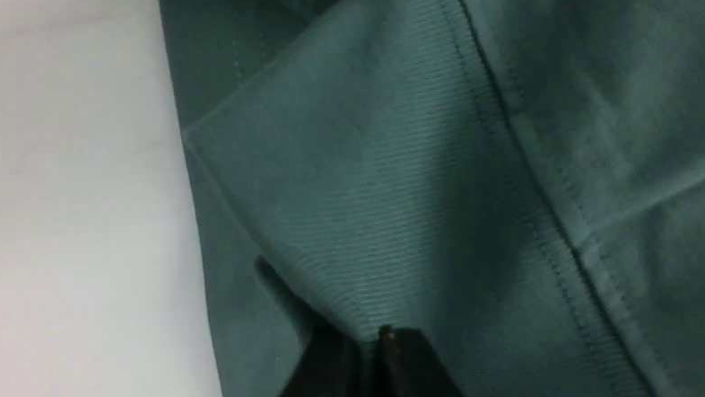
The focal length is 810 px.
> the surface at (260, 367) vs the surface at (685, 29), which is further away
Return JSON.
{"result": "surface at (260, 367)"}
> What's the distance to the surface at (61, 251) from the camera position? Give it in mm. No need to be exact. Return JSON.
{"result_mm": 198}
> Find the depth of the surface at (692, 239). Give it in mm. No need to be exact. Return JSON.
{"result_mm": 169}
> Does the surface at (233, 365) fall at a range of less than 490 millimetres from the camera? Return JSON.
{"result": true}
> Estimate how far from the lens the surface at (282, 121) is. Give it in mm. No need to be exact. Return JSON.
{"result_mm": 141}
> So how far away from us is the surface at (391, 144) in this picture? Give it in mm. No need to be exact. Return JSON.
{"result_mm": 146}
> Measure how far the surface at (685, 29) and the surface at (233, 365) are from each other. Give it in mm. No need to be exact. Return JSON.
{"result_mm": 132}
